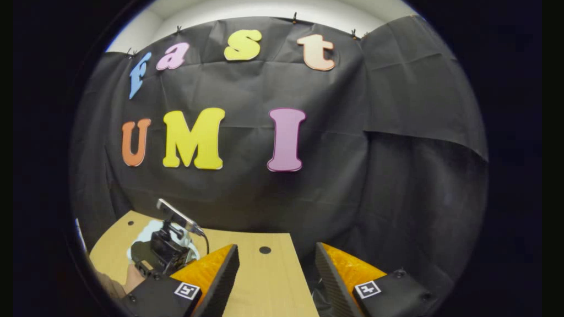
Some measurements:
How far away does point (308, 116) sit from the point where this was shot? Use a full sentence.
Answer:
Point (308, 116) is at a depth of 826 mm.
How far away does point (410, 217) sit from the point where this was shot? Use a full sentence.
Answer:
Point (410, 217) is at a depth of 636 mm.
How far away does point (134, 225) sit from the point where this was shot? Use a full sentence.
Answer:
Point (134, 225) is at a depth of 674 mm.
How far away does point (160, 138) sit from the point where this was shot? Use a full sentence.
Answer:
Point (160, 138) is at a depth of 781 mm.
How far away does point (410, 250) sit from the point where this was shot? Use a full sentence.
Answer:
Point (410, 250) is at a depth of 582 mm.
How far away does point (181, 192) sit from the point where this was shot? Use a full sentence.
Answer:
Point (181, 192) is at a depth of 804 mm.
